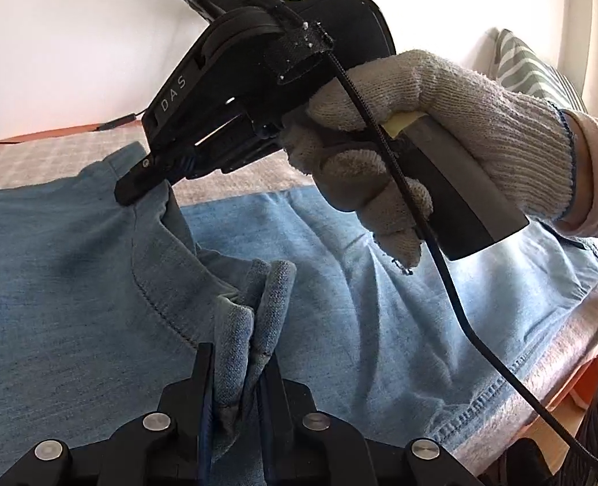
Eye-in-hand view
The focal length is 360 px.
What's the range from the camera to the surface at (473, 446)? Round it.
Around 15 centimeters.
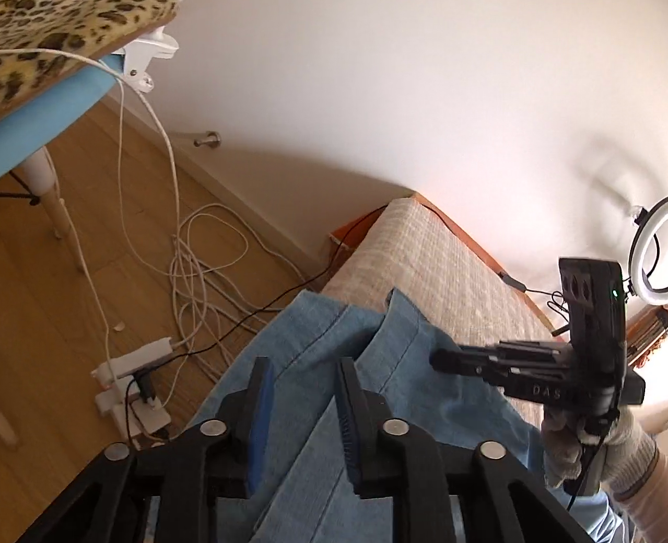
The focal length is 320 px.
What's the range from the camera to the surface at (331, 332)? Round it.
Around 20 centimeters.
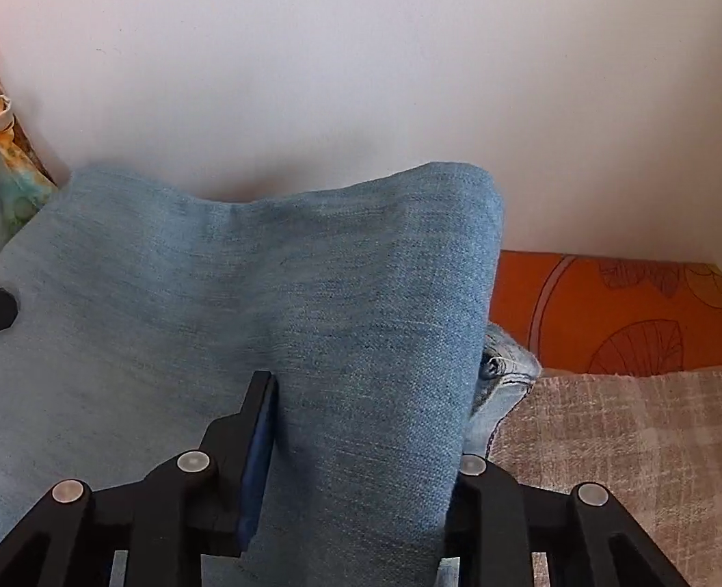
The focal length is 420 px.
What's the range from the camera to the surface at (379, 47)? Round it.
Around 17 centimeters.
